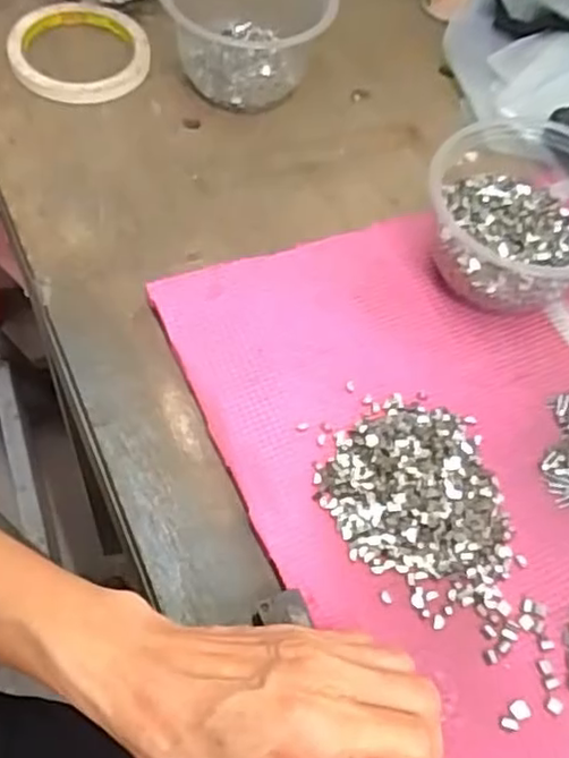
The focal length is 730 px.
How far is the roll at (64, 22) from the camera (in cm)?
51.8
